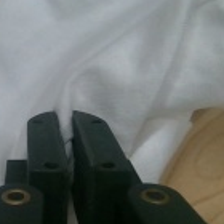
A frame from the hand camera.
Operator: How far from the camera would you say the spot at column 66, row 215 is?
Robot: 7.9 centimeters
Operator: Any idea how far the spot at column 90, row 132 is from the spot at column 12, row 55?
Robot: 6.3 centimeters
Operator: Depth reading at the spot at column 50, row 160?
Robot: 8.0 centimeters
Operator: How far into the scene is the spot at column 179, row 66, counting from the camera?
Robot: 11.4 centimeters
